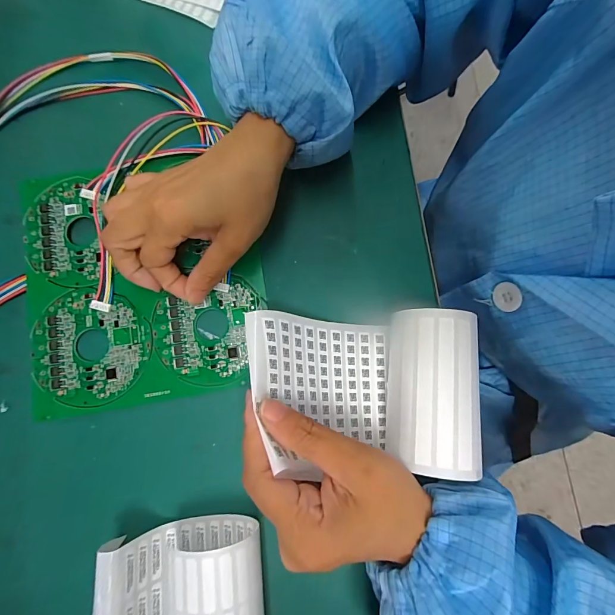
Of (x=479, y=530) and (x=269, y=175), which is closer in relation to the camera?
(x=479, y=530)

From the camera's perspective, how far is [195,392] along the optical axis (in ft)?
0.780

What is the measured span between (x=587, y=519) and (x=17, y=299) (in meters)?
1.298

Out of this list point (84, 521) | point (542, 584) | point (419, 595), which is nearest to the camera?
point (419, 595)

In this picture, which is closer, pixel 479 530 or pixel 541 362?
pixel 479 530

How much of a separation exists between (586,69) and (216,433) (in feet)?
0.933

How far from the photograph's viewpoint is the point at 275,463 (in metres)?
0.157

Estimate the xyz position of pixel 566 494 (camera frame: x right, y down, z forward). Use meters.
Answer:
(0.700, 0.505, 0.933)

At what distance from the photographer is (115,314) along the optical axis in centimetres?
24.5

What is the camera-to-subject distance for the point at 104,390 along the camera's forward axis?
237 mm

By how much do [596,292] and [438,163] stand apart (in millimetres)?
995

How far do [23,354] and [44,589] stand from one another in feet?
0.494

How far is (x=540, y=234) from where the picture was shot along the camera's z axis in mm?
205

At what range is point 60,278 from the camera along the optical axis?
0.248m

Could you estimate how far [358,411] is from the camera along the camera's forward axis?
0.744ft

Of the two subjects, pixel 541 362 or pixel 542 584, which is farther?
pixel 541 362

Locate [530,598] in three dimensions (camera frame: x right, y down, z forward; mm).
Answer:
(110, 143, 170)

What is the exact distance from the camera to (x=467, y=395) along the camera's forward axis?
0.636ft

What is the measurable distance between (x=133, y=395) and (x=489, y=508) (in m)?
0.224

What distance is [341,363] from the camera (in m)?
0.231

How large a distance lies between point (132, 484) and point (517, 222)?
0.989 ft

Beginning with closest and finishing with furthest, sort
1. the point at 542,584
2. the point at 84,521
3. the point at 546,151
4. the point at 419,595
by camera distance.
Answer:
the point at 419,595
the point at 542,584
the point at 546,151
the point at 84,521

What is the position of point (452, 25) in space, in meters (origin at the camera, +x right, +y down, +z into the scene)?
(0.086, -0.167, 0.205)
